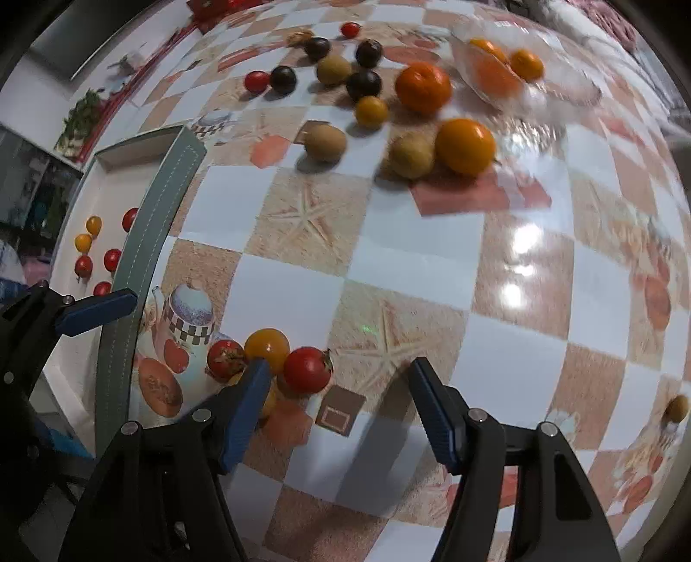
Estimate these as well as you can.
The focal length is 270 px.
Range to pixel <412, 323>? Use millimetres. Reply in plain English.
The image puts pixel <412, 323> at a depth of 128 mm.
Please report how much more distance separates the camera from pixel <150, 154> than from pixel <221, 411>. Use millimetres. Reply in plain English.
From the camera, pixel <150, 154> is more distant than pixel <221, 411> by 112 mm.
Checking: how far is pixel <220, 273> from my camera right now? Use millimetres. Reply in plain English.
From the viewpoint of this photo, pixel <220, 273> is 155 mm away.
Does pixel <206, 455> lie farther from the camera than pixel <165, 336>?
Nope
Between pixel <150, 154> and pixel <220, 273>, what's the distance? Use millimetres. Reply in plain English.
The distance separating pixel <150, 154> and pixel <220, 273> is roughly 177 mm.
Give me the range from the camera to pixel <387, 142>. Use millimetres. Reply in plain English.
The z-distance from the camera to pixel <387, 142> is 149 mm.
What distance separates pixel <206, 455> from pixel <412, 323>? Use millimetres. Reply in plain English.
The vector from pixel <206, 455> to pixel <412, 323> has a length of 107 mm.
